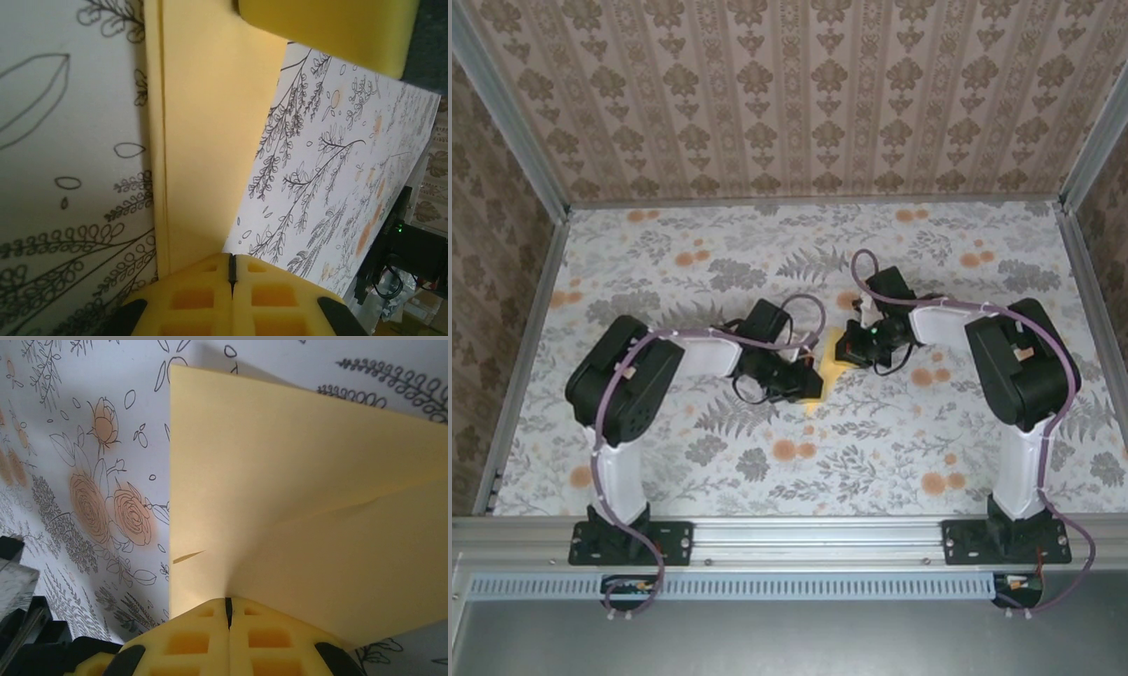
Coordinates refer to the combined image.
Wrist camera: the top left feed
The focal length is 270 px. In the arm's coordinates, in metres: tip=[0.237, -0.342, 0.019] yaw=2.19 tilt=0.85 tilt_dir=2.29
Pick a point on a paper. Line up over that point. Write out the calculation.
Paper: at (210, 141)
Where the gripper would land: (223, 263)
Gap right in the image: about -0.007 m
Gap up in the image: about 0.047 m
Image right, in the arm's axes = (cos(yaw), sin(yaw)) = (cos(2.19), sin(2.19)) = (-0.580, 0.814)
Image up, in the arm's axes = (-sin(yaw), cos(yaw)) = (-0.814, -0.580)
Move = gap right * image right + gap up * image up = -0.007 * (-0.580, 0.814) + 0.047 * (-0.814, -0.580) = (-0.034, -0.033) m
New position = tip + move = (0.237, -0.342) + (-0.034, -0.033) = (0.203, -0.375) m
Distance to move = sqrt((-0.034)^2 + (-0.033)^2) = 0.047 m
Lined up before the move (within 0.02 m)? 0.047 >= 0.02, so no
